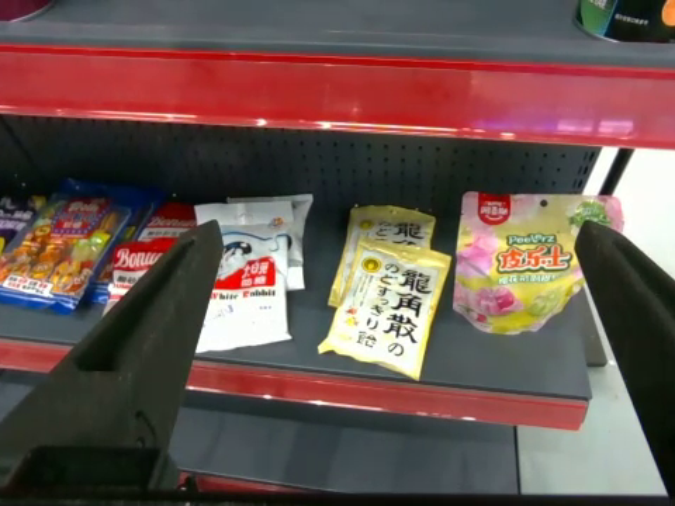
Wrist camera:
| the point at 422,190 depth estimate (centimeters) | 73.3 |
| camera depth of the point at 464,266 (centimeters) | 55.1 |
| more distant: the pink-green bag @ 529,267 or the white bag @ 248,274 | white bag |
| 3D dist the pink-green bag @ 529,267 to the white bag @ 248,274 (centimeters) | 36.8 |
| distance the point at 668,127 to the point at 422,190 (centimeters) | 50.1 |
| the point at 547,436 to the point at 464,266 straight line (centimeters) | 75.0 |
